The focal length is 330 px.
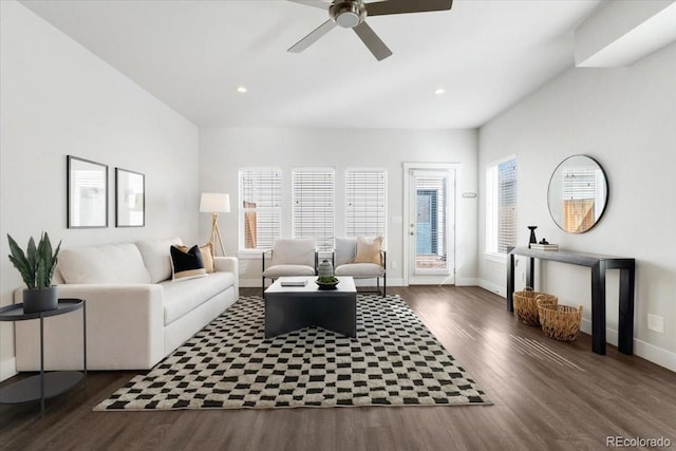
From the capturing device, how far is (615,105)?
2867 millimetres

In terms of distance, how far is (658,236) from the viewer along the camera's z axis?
250 cm

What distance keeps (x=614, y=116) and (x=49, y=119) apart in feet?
15.6

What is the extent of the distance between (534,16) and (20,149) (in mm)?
3939

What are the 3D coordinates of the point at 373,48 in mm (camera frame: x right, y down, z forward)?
(261, -1307, 2395)

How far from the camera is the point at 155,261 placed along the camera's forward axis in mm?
3502

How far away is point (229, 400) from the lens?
1.97 m

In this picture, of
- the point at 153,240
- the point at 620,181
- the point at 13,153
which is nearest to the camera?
the point at 13,153

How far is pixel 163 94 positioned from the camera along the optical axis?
4.00m

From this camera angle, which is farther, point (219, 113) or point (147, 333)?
point (219, 113)

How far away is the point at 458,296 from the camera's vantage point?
4.78 m

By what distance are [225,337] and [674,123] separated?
4009 mm

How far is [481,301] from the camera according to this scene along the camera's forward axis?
4.46 m

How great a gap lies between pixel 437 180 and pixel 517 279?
2.02 meters

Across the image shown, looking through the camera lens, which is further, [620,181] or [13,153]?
[620,181]

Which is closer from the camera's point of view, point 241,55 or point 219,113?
point 241,55

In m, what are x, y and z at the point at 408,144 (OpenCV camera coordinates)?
(1.19, -1.37, 5.49)

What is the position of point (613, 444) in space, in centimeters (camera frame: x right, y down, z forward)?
(135, 107, 159)

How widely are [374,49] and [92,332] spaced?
2912 millimetres

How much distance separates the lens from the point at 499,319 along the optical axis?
12.0ft

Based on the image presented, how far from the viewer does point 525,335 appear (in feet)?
10.3

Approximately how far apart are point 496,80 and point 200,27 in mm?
3058

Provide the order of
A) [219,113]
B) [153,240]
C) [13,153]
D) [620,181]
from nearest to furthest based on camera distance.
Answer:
[13,153] < [620,181] < [153,240] < [219,113]
